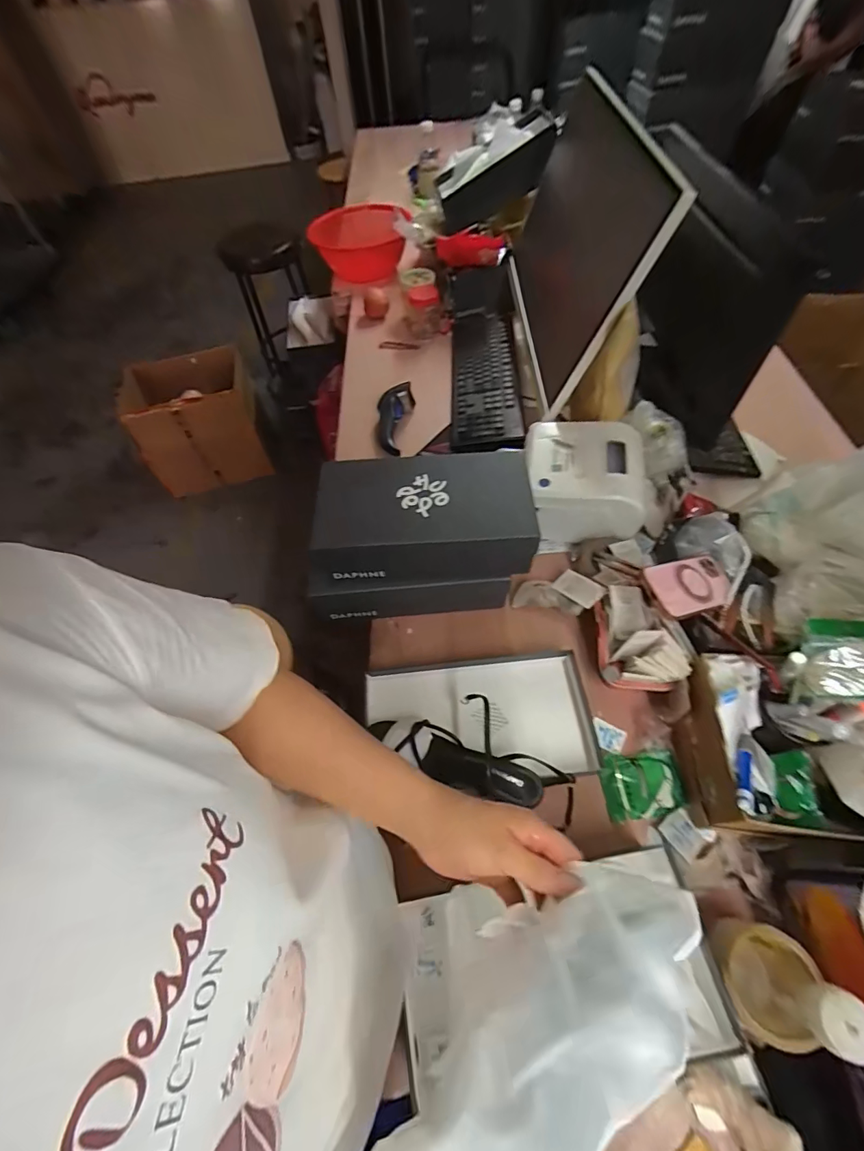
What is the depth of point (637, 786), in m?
0.558
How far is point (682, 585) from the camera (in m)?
0.571
